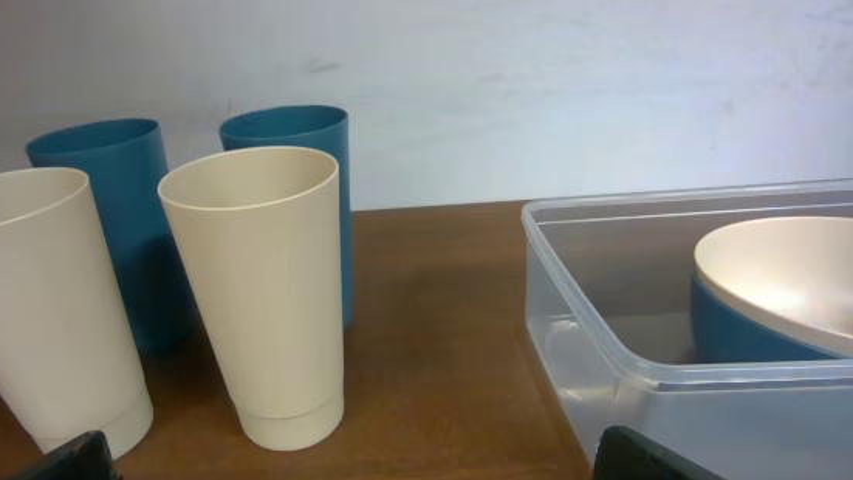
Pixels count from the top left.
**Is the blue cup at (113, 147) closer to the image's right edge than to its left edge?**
no

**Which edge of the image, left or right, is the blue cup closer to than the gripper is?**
left

